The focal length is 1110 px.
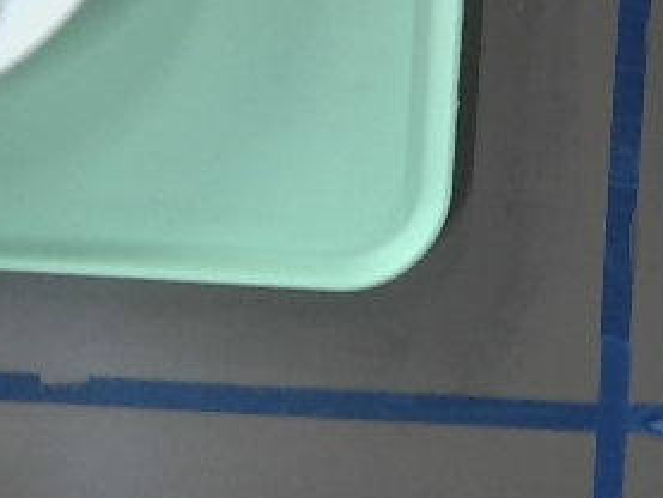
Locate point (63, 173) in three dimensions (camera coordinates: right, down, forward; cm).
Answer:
(-8.7, -2.5, 36.4)

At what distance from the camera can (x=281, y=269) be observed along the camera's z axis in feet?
1.159

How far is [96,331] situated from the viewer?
0.372 metres

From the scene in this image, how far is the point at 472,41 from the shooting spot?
13.83 inches

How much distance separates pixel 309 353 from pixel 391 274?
0.142ft

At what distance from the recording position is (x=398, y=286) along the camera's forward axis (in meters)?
0.365

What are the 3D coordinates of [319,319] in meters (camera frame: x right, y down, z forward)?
(-0.004, 0.023, 0.368)

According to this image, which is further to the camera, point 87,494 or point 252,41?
point 87,494

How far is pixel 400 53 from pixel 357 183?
0.044 meters

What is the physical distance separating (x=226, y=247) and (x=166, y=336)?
0.037 meters

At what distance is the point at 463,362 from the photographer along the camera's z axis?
0.368 meters

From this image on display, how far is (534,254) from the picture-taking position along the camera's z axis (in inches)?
14.21

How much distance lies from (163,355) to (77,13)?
0.378 feet

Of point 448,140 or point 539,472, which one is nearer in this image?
point 448,140

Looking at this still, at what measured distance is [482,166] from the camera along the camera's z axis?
0.357 metres

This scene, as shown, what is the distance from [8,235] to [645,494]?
0.743 feet

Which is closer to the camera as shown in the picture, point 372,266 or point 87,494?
point 372,266

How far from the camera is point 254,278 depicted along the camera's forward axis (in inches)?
13.76

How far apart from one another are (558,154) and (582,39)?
0.037 m

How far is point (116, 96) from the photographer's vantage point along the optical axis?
35.9cm

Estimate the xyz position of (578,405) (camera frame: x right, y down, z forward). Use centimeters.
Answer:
(8.1, 5.2, 36.8)
